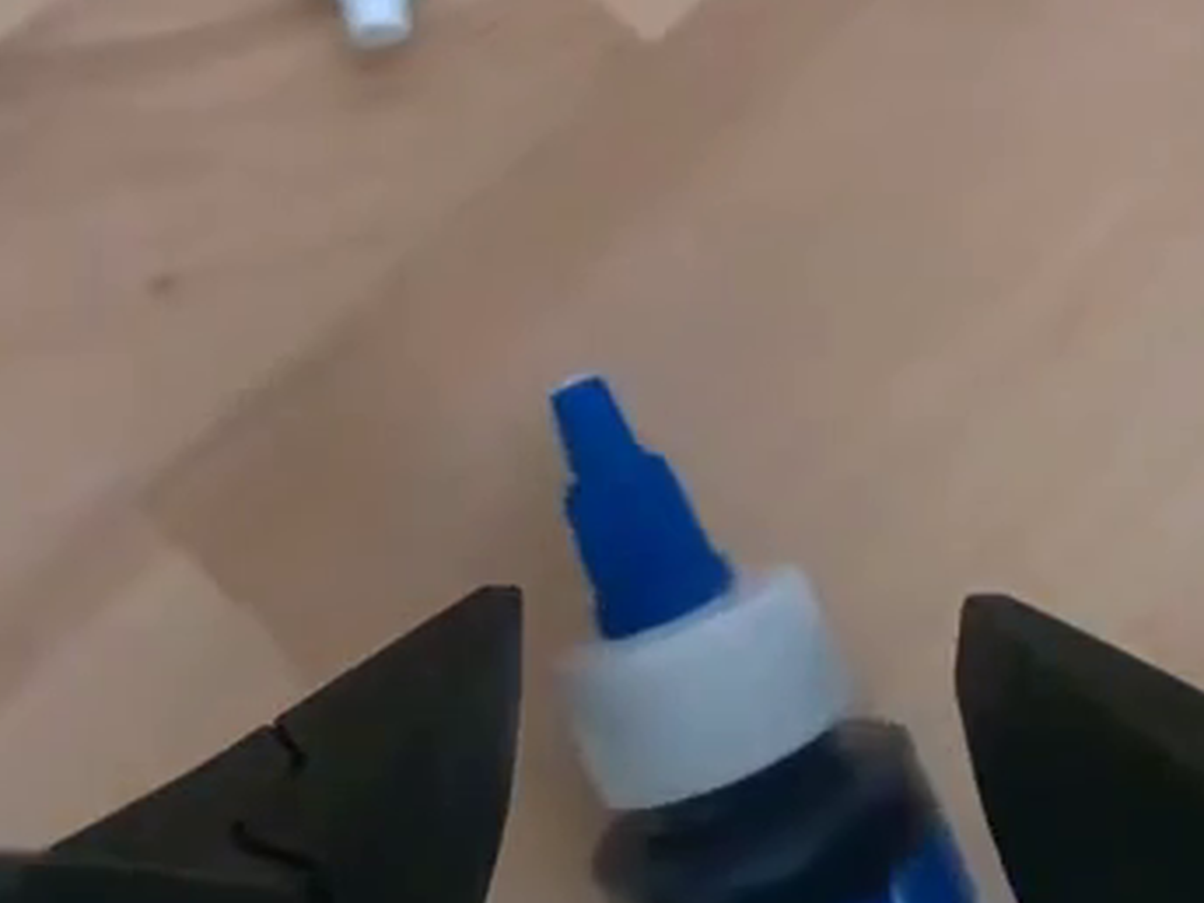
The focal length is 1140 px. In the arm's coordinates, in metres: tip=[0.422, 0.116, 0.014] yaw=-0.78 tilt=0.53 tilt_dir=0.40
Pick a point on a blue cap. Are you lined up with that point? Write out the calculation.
Blue cap: pixel (659, 572)
Where the gripper would land: (766, 630)
Error right in the picture ≈ -0.011 m
Error up in the picture ≈ 0.006 m
Picture right, in the arm's axes = (cos(yaw), sin(yaw)) = (cos(-0.78), sin(-0.78)) = (0.711, -0.703)
Picture up, in the arm's axes = (-sin(yaw), cos(yaw)) = (0.703, 0.711)
Move = error right * picture right + error up * picture up = -0.011 * (0.711, -0.703) + 0.006 * (0.703, 0.711) = (-0.004, 0.012) m
New position = tip + move = (0.422, 0.116) + (-0.004, 0.012) = (0.418, 0.128) m
Distance to move = sqrt((-0.004)^2 + 0.012^2) = 0.013 m
Lined up (within 0.02 m)? 0.013 < 0.02, so yes
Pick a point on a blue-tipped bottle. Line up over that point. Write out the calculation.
Blue-tipped bottle: pixel (778, 862)
Where the gripper would land: (766, 630)
Error right in the picture ≈ -0.002 m
Error up in the picture ≈ -0.019 m
Picture right, in the arm's axes = (cos(yaw), sin(yaw)) = (cos(-0.78), sin(-0.78)) = (0.711, -0.703)
Picture up, in the arm's axes = (-sin(yaw), cos(yaw)) = (0.703, 0.711)
Move = error right * picture right + error up * picture up = -0.002 * (0.711, -0.703) + (-0.019) * (0.703, 0.711) = (-0.015, -0.012) m
New position = tip + move = (0.422, 0.116) + (-0.015, -0.012) = (0.407, 0.104) m
Distance to move = sqrt((-0.015)^2 + (-0.012)^2) = 0.019 m
Lined up before the move (within 0.02 m)? 0.019 < 0.02, so yes
